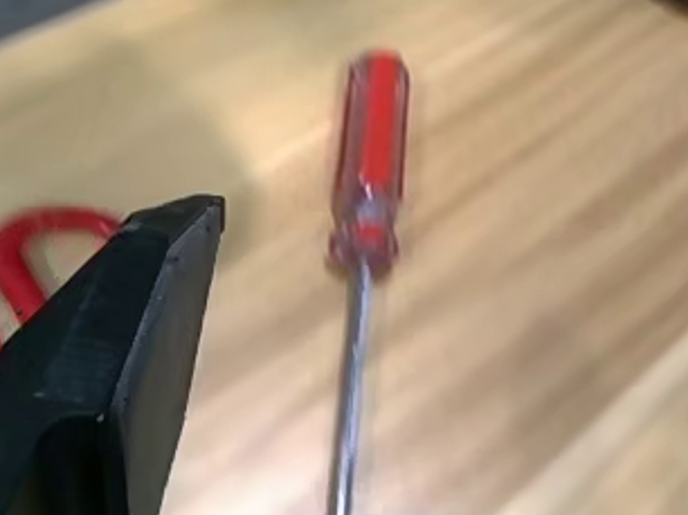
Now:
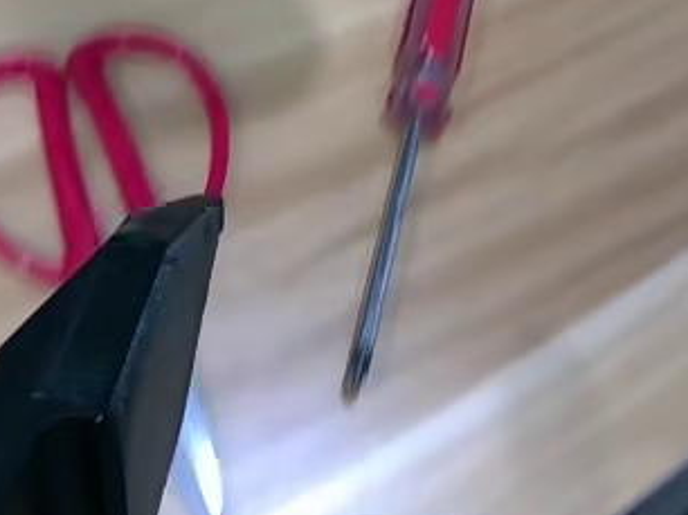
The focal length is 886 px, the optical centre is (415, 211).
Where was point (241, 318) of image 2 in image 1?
[203, 512]
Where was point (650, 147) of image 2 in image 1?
[610, 247]
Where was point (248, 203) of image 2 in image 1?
[195, 378]
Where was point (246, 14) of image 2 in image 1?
[169, 167]
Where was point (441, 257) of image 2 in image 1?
[409, 406]
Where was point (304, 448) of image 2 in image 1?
out of view
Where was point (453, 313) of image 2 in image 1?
[430, 468]
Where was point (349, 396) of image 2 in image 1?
out of view
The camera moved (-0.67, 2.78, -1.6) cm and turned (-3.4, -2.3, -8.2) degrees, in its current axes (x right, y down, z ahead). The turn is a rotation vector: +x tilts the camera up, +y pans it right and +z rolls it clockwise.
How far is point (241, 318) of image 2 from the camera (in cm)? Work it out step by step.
Match in image 1: (203, 512)
Lens distortion: small
With the camera's turn undone = (203, 512) rotated by (3.4, 2.3, 8.2) degrees = (208, 422)
Parallax in y = 422 - 318 = 104 px
Pixels from centre = 422 - 211 = 211 px
Depth = (focal length × move down - pixels from centre × move ahead) / parallax = (886 × 2.78 - 211 × (-1.6)) / 104 = (2463.08 - (-337.6)) / 104 = 2800.68 / 104 = 26.9 cm
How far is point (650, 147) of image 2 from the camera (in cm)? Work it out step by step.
Match in image 1: (610, 247)
Lens distortion: small
With the camera's turn undone = (610, 247) rotated by (3.4, 2.3, 8.2) degrees = (644, 225)
Parallax in y = 225 - 147 = 78 px
Pixels from centre = 225 - 211 = 14 px
Depth = (focal length × move down - pixels from centre × move ahead) / parallax = (886 × 2.78 - 14 × (-1.6)) / 78 = (2463.08 - (-22.4)) / 78 = 2485.48 / 78 = 31.9 cm
